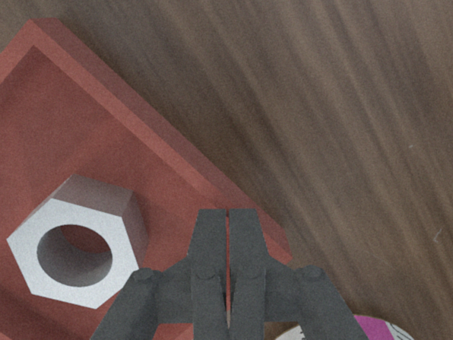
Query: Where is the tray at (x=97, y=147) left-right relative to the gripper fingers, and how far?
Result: 46 mm left.
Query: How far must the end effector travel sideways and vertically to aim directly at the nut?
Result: 57 mm left, then 23 mm down.
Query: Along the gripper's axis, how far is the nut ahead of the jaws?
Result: ~7 mm.
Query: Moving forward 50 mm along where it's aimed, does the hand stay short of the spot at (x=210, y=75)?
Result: Nope.
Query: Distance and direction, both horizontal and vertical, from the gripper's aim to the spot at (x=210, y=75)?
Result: 6 mm left, then 43 mm up.
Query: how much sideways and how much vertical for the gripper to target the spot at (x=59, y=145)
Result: 59 mm left, then 20 mm up.
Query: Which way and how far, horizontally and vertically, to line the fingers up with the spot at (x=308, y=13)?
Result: 27 mm right, then 63 mm up.
